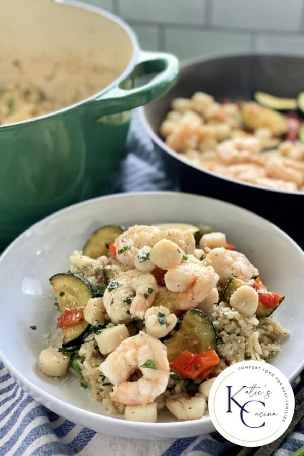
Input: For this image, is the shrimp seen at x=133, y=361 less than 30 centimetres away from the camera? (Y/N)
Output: N
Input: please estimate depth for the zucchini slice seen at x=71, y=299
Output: about 62.7 centimetres
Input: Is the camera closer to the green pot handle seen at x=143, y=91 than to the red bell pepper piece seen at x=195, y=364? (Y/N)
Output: N
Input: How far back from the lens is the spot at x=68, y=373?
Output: about 60.2 centimetres
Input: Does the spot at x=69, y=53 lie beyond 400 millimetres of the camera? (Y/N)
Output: Y
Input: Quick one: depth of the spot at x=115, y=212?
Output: about 72.1 centimetres
